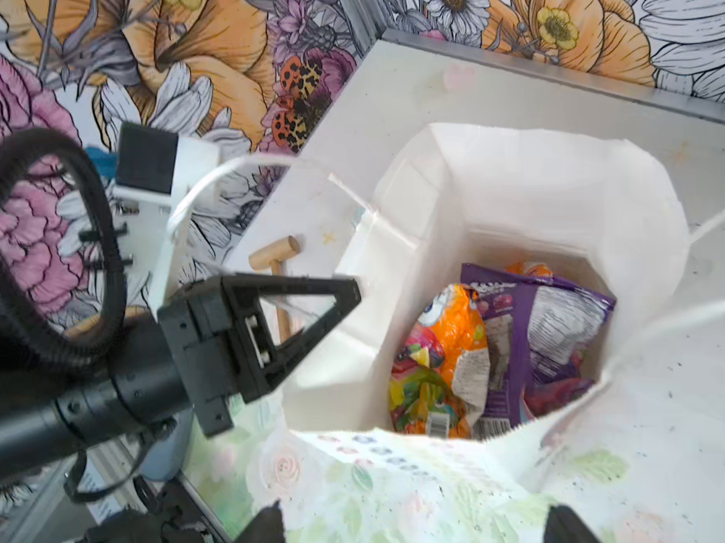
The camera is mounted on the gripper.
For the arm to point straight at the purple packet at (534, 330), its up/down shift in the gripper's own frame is 8 cm down.
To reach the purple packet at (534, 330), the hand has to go right.
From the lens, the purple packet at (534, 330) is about 32 cm away.
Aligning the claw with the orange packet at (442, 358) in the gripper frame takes 2 cm right and 9 cm down.
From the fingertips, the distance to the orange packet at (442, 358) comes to 21 cm.
